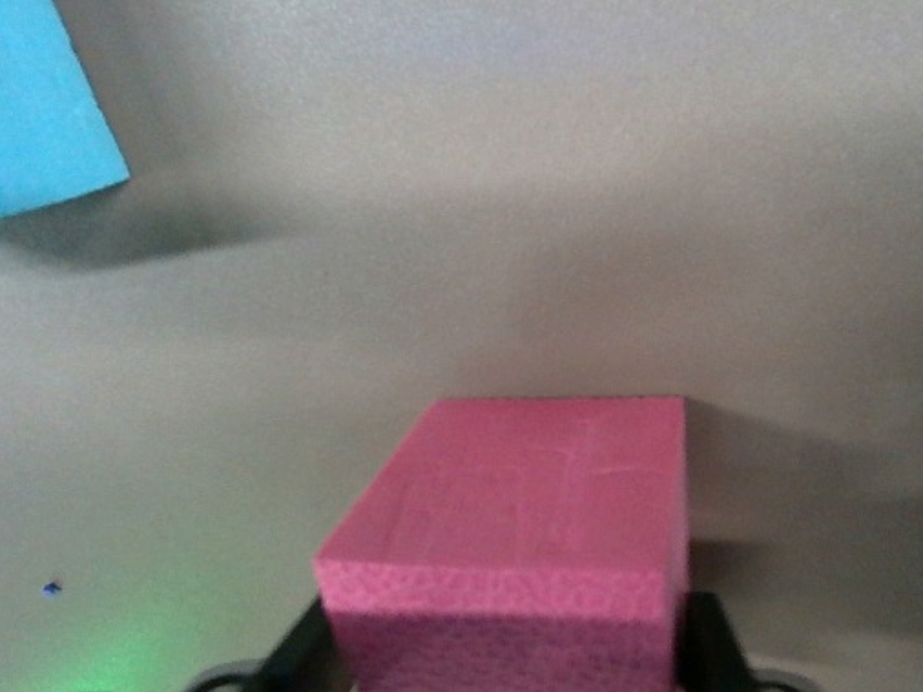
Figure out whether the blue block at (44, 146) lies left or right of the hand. Left, I think.
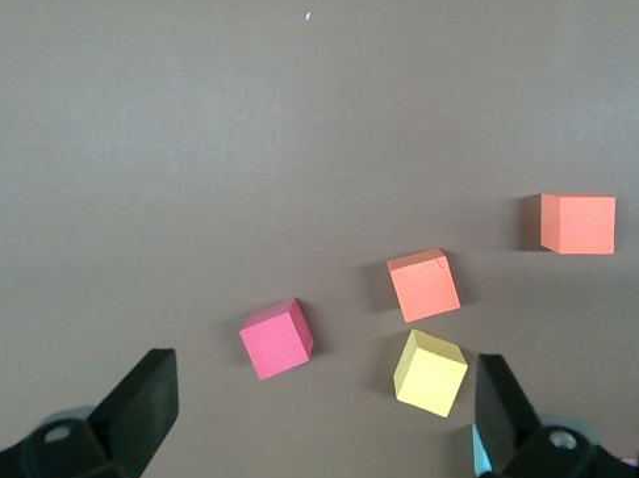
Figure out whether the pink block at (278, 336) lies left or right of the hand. Left, I think.
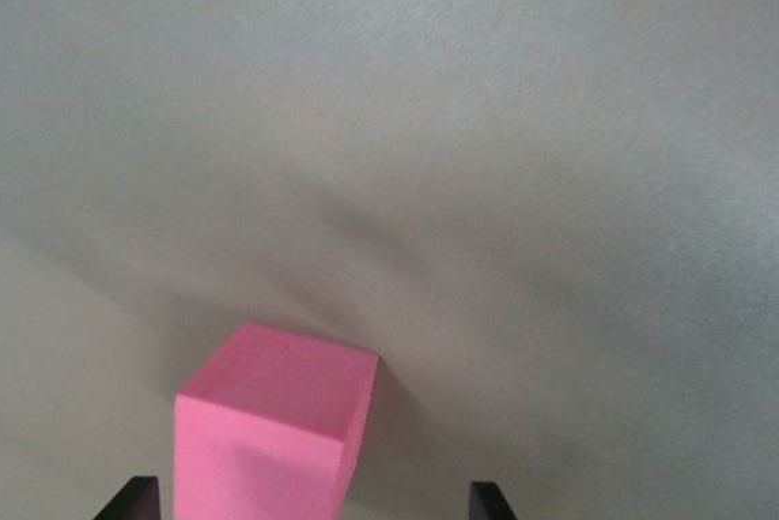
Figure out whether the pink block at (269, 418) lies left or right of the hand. Left, I think.
